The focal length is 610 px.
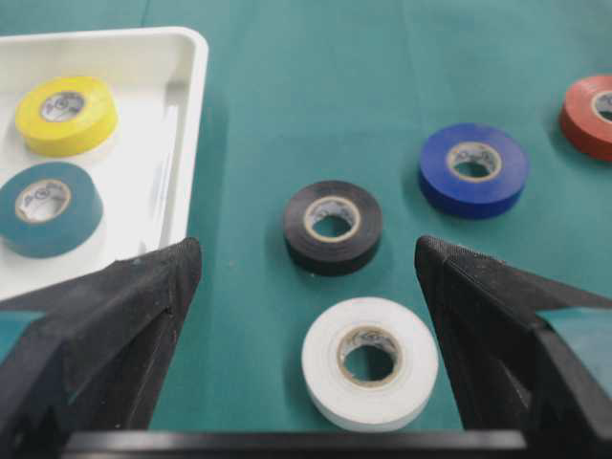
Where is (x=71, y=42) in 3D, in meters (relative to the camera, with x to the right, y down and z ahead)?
(-0.188, -0.155, 0.500)

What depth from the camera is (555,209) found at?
42.4 cm

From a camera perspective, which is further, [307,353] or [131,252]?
[131,252]

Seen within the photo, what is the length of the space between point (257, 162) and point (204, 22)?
19.0 cm

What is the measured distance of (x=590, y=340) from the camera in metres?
0.093

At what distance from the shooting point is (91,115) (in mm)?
474

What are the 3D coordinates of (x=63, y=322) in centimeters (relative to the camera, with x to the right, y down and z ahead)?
(-3.8, 1.5, 9.8)

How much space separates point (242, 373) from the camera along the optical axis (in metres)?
0.365

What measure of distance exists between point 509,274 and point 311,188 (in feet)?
0.997

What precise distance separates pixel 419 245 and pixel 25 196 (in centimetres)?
35.2

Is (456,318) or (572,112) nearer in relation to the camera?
(456,318)

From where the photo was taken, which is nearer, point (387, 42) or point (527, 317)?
point (527, 317)

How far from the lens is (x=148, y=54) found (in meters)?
0.506

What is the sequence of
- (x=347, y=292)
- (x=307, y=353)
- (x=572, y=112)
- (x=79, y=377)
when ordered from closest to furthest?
(x=79, y=377)
(x=307, y=353)
(x=347, y=292)
(x=572, y=112)

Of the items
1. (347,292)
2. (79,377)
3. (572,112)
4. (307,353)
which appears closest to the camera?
(79,377)

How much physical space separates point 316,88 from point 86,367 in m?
0.440

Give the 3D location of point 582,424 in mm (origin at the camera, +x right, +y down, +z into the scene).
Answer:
(41, 28, 88)

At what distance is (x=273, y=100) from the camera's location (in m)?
0.506

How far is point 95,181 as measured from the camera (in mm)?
461

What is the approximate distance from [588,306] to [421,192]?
0.338 metres

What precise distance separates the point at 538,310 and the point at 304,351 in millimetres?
255

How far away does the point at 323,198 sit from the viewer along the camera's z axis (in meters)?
0.419

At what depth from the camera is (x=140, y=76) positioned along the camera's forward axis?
1.701 feet
